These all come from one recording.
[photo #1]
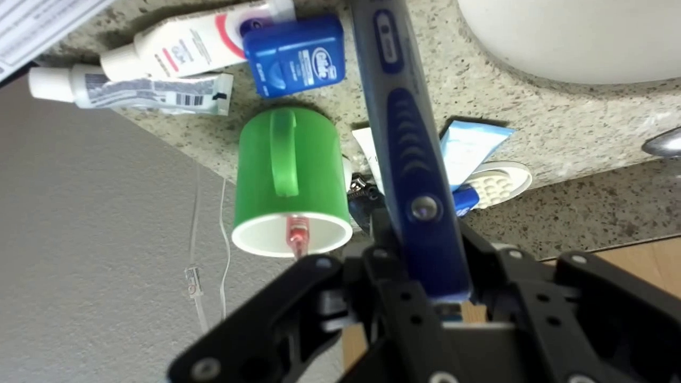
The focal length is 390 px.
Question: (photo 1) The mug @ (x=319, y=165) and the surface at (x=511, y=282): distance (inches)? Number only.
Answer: 5.7

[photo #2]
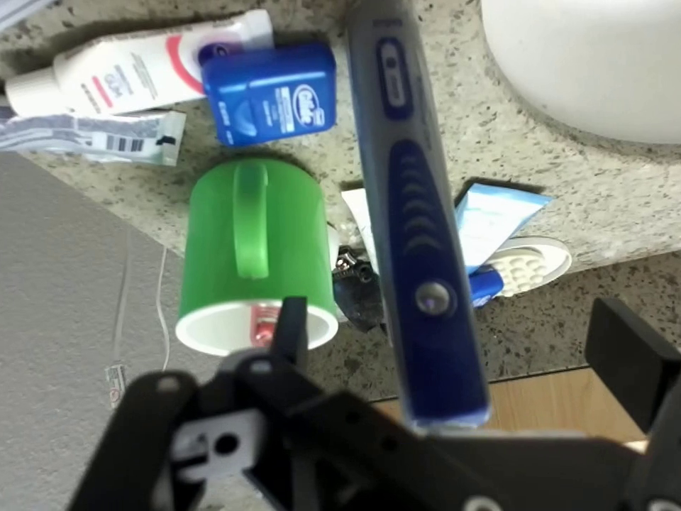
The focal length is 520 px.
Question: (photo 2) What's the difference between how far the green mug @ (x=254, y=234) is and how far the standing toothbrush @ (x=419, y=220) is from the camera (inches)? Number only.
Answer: 2.9

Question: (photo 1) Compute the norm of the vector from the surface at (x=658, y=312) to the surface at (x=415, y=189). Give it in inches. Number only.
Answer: 2.9

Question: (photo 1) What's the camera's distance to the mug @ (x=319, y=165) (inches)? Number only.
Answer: 9.1

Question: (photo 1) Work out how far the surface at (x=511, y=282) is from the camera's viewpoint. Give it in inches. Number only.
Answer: 4.1

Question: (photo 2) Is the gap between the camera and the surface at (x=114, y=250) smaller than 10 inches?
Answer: No

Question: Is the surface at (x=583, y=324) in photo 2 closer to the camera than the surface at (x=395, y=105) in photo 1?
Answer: No

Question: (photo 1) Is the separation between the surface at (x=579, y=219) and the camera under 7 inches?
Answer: No

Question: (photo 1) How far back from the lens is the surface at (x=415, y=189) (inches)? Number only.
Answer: 5.4

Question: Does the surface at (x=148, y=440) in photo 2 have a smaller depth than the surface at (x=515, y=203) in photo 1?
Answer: Yes

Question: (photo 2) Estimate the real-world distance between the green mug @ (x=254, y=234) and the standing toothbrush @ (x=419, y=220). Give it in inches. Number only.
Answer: 3.6

